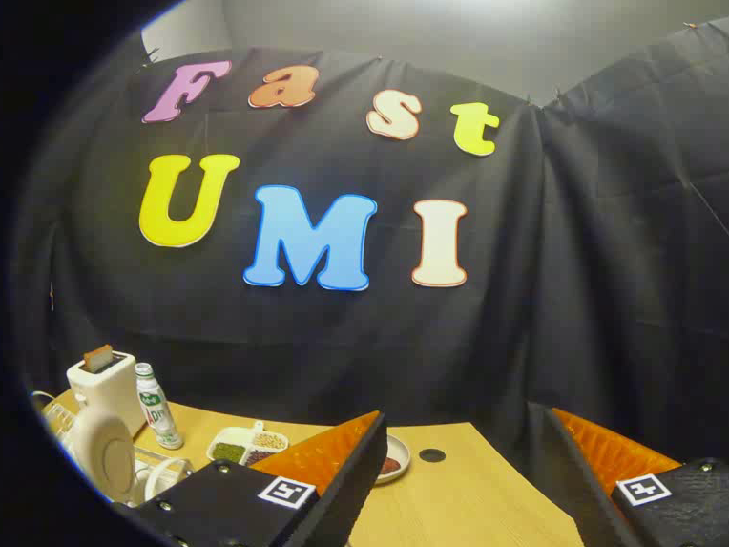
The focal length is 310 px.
### Give a pixel on a divided white tray, and its distance along the optical axis in m.
x=245, y=439, 0.517 m

### How much more depth does the spot at pixel x=408, y=370 have than the wall cloth at x=709, y=253? In m, please.
0.492 m

### Can you tell if the spot at pixel x=219, y=260 is more than 0.5 m away from the camera? (yes/no)
Yes

